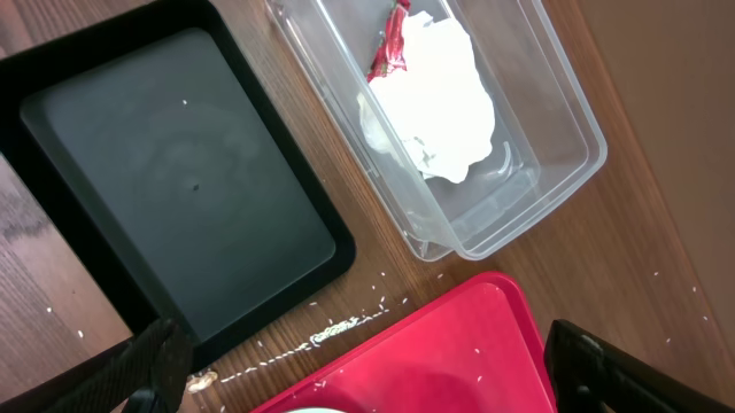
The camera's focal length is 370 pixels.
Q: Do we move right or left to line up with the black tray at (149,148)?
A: left
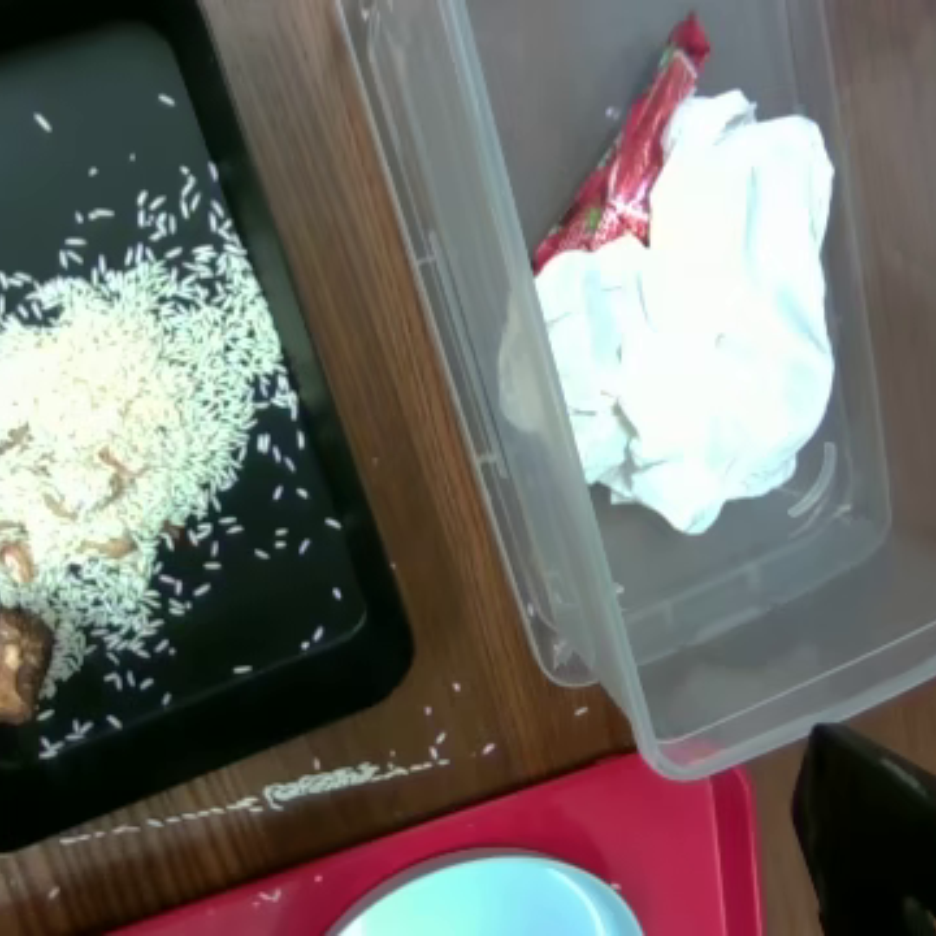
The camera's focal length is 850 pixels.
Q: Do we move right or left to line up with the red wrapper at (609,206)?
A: right
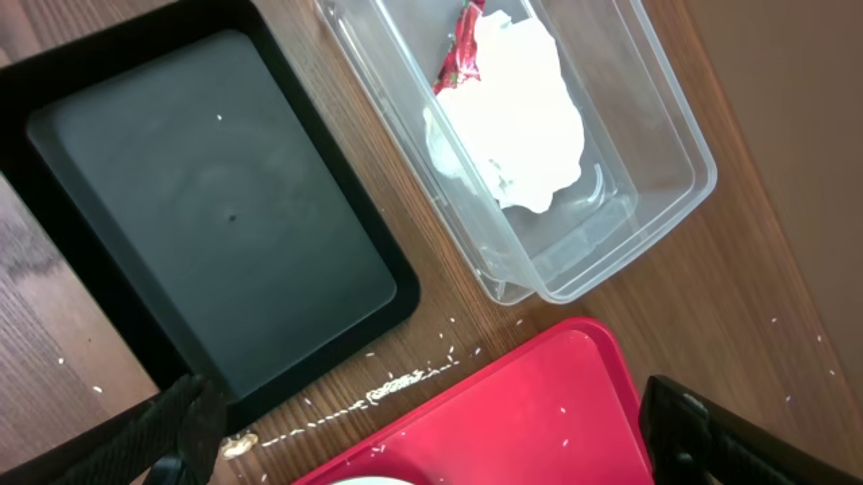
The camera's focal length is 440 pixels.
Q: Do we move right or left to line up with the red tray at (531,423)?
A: right
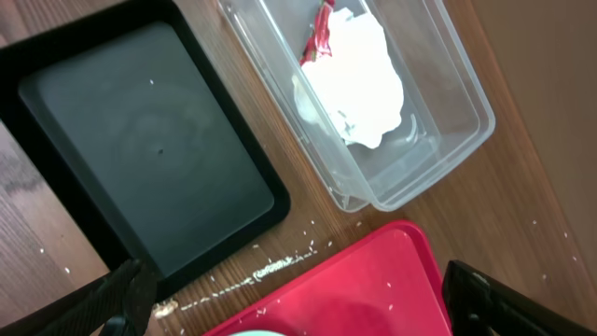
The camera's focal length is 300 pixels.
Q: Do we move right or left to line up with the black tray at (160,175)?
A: left
